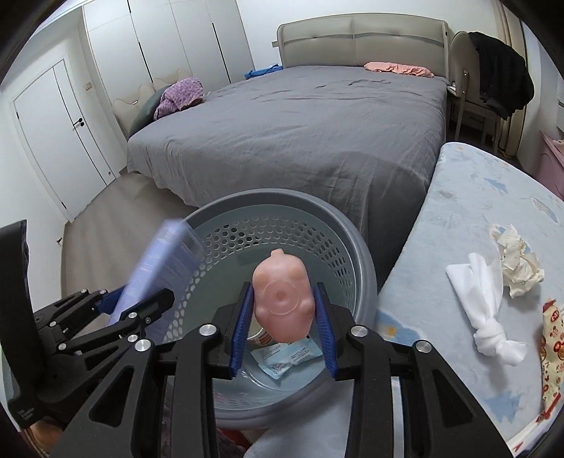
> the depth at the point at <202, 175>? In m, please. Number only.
0.556
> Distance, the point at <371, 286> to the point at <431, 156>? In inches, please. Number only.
12.2
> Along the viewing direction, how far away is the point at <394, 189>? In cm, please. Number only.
26.4
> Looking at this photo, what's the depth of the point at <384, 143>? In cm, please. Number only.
28.8
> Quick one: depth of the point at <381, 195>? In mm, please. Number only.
269
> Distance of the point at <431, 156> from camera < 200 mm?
Nope.
